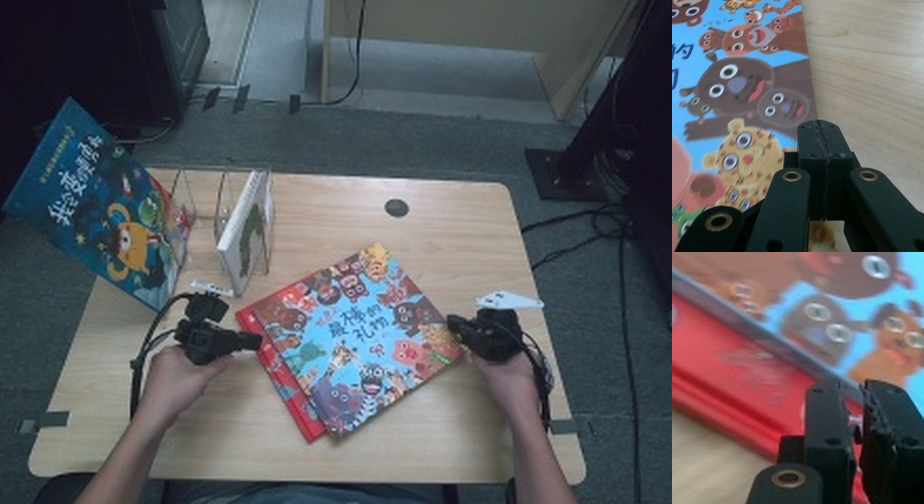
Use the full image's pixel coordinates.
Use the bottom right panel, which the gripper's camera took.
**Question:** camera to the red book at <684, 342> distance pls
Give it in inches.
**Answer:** 4.9 in from the camera.

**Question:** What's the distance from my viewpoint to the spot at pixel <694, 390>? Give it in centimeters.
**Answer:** Looks like 12.3 cm.

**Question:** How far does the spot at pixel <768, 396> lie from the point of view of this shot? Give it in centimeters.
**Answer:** Its depth is about 13.1 cm.

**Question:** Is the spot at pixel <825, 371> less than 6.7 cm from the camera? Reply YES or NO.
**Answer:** NO.

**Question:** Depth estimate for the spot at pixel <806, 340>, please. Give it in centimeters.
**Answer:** 13.9 cm or so.

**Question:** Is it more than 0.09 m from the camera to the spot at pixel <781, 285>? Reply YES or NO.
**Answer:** YES.

